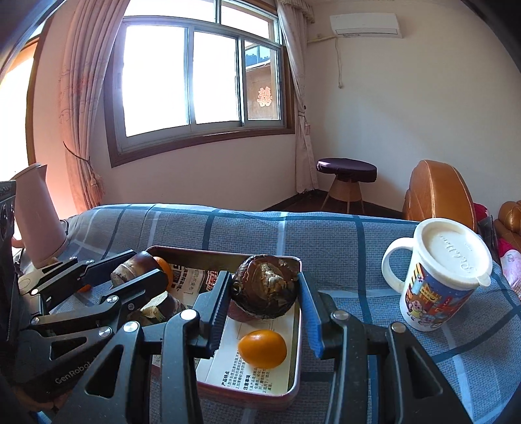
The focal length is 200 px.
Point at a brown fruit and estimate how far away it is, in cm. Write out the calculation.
Pixel: (263, 289)
Endpoints: (232, 284), (297, 289)
Size in pixels = √((297 - 232)² + (289 - 284)²) = 65 px
Physical size ≈ 3.7 cm
Distance from the camera = focal length × physical size / size in pixels = 200 × 3.7 / 65 = 11.4 cm
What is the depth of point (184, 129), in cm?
122.6
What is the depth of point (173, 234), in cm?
28.6
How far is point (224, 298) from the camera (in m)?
0.10
